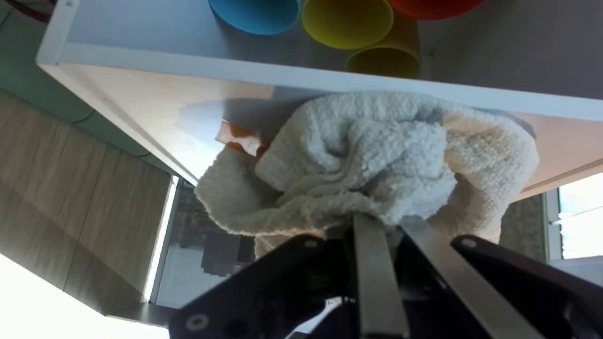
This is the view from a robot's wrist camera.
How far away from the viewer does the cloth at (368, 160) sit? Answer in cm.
Approximately 12.1 centimetres.
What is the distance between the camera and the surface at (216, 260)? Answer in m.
Approximately 3.322 metres.
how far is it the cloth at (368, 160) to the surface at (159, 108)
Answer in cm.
Approximately 10.0 centimetres.
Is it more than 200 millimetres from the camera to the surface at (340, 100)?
No.
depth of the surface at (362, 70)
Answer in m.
Approximately 0.347 metres.
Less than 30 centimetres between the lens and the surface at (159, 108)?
Yes.
